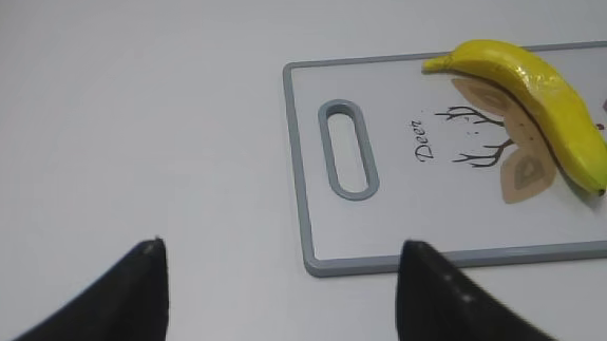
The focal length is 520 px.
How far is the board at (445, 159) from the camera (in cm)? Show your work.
True size: about 20.9 cm
Edges: (294, 170), (550, 153)
Size in pixels = sqrt((550 - 294)^2 + (170 - 153)^2) = 257 px
Depth = focal length * true size / size in pixels = 520 * 20.9 / 257 = 42.3 cm
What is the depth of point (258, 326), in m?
0.347
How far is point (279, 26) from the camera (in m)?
0.566
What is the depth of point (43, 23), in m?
0.592
